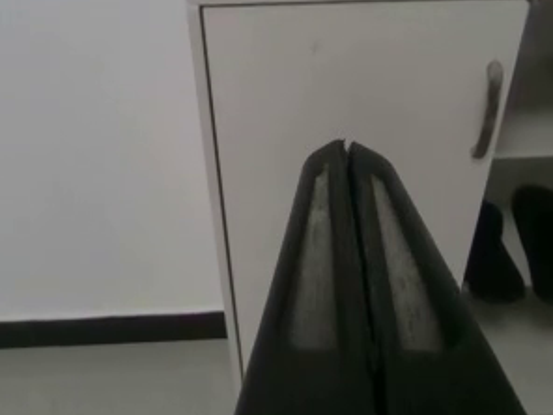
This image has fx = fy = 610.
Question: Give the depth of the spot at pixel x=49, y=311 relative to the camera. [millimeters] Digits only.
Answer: 1012

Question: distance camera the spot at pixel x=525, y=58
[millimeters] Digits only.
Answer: 733

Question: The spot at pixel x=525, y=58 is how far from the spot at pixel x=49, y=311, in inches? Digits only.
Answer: 31.8

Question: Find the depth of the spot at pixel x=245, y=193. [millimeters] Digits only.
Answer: 518

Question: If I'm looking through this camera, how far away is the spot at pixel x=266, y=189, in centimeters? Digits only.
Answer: 51.6

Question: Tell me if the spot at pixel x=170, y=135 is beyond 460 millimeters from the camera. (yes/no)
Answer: Yes

